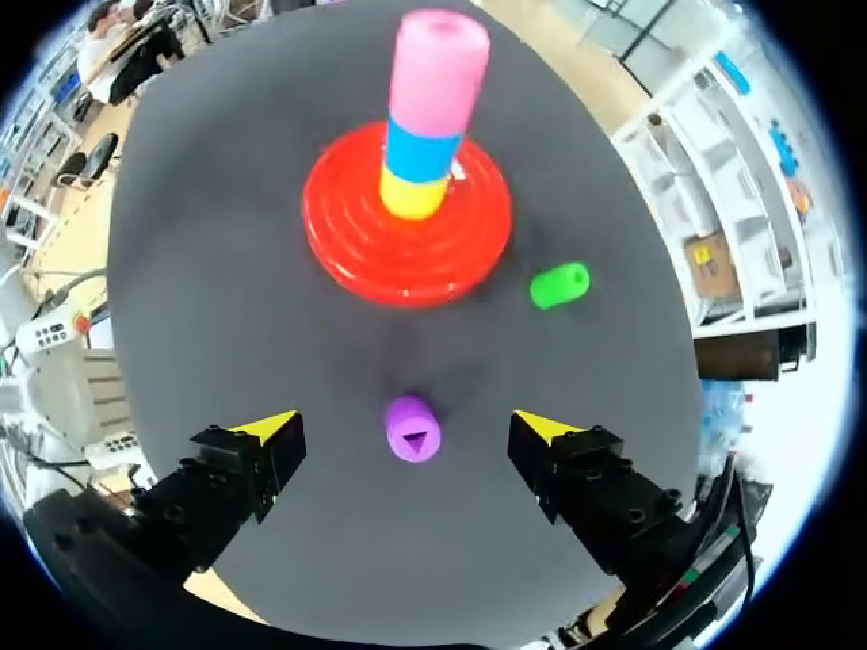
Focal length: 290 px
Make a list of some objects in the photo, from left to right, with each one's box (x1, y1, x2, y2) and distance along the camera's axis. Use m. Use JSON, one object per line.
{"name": "red round plate", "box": [302, 122, 512, 307], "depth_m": 0.197}
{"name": "yellow cylinder", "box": [379, 165, 450, 221], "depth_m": 0.180}
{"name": "purple cylinder", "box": [385, 395, 442, 463], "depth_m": 0.167}
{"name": "green cylinder", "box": [530, 261, 591, 310], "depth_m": 0.186}

